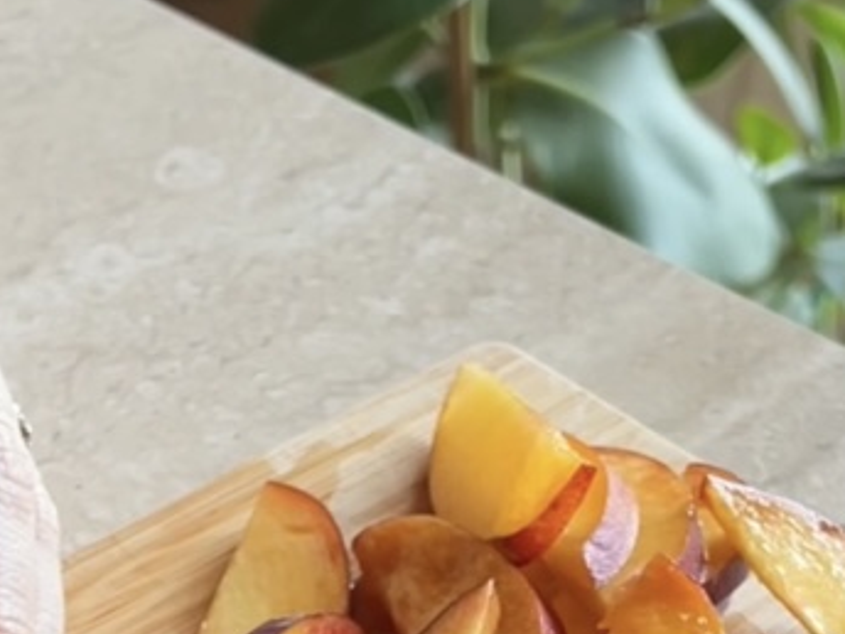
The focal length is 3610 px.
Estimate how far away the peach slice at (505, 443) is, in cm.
53.9
